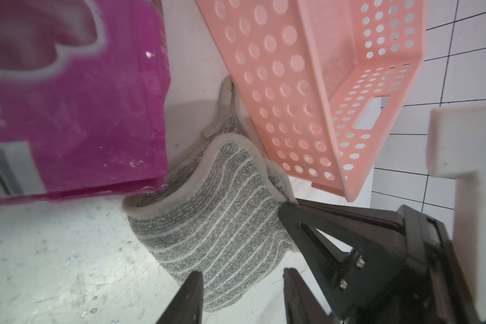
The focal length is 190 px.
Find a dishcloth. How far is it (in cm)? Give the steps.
Pixel: (214, 210)
Edges: (153, 256), (268, 159)
Size in the image = √((268 − 153)² + (256 − 159)²) = 150 px
Physical size ≈ 10.2 cm
Depth = focal length × physical size ÷ size in the image = 190 × 10.2 ÷ 150 = 12.9 cm
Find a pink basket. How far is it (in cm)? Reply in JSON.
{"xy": [322, 88], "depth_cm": 11.4}
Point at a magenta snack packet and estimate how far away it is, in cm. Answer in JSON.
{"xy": [59, 102], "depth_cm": 6.3}
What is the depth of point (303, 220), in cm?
14.0
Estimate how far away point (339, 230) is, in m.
0.120
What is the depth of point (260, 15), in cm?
10.9
